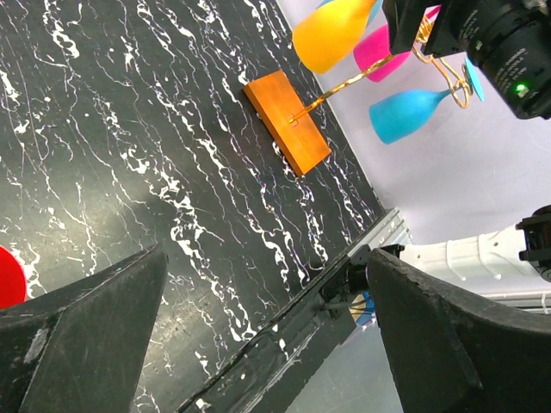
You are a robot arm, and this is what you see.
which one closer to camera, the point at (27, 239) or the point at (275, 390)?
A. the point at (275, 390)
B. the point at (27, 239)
B. the point at (27, 239)
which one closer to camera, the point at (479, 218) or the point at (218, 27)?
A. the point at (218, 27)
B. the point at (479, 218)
A. the point at (218, 27)
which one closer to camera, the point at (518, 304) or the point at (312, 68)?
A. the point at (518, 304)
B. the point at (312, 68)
B. the point at (312, 68)
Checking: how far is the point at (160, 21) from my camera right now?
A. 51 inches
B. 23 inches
B. 23 inches
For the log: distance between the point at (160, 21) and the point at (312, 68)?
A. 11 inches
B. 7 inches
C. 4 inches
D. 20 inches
A. 11 inches
